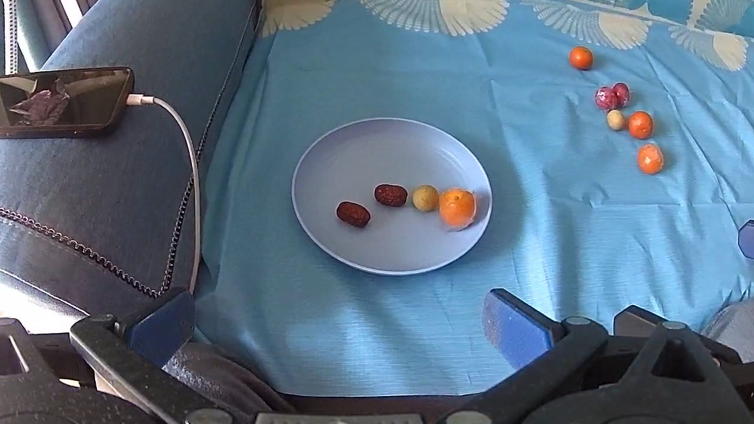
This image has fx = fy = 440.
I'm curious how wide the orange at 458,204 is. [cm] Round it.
~4 cm
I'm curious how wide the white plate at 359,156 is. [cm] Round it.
~20 cm
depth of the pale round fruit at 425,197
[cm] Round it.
~43 cm
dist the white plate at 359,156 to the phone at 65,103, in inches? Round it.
~12 in
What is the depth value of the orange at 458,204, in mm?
~405 mm
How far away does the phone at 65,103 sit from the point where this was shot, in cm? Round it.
~32 cm
